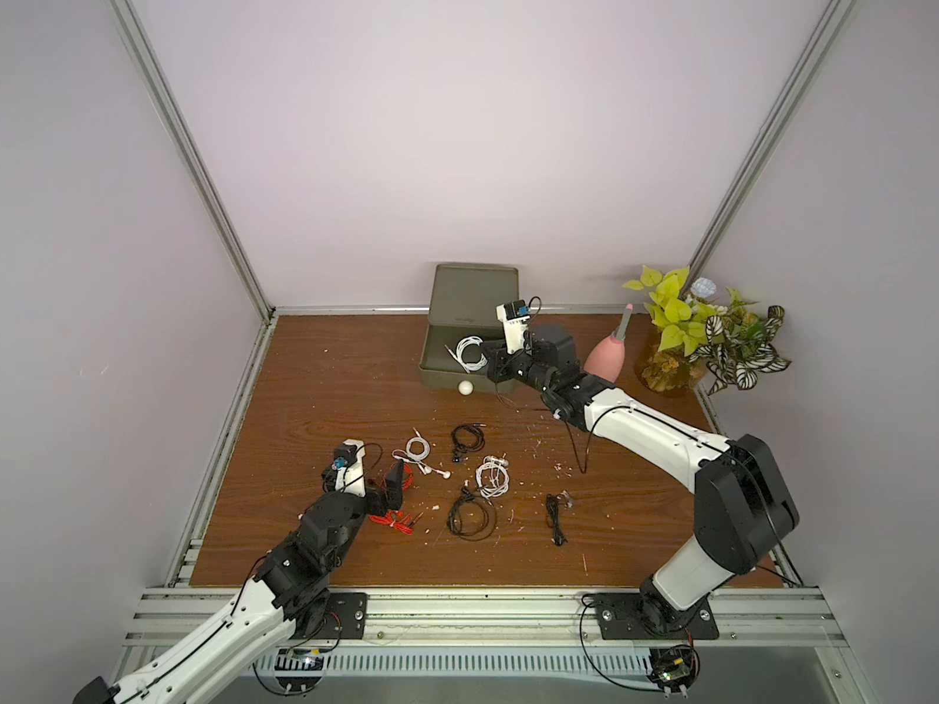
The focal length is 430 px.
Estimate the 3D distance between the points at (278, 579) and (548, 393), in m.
0.474
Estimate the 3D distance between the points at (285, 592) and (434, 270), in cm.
71.1
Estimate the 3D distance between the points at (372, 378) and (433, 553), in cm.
44.7
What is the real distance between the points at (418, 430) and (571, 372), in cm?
43.4
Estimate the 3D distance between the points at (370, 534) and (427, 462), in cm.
18.7
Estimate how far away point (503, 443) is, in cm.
98.1
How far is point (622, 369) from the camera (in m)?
1.049
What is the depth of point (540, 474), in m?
0.924
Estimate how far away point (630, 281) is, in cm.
95.1
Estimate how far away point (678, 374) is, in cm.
98.1
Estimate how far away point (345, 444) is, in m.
0.709
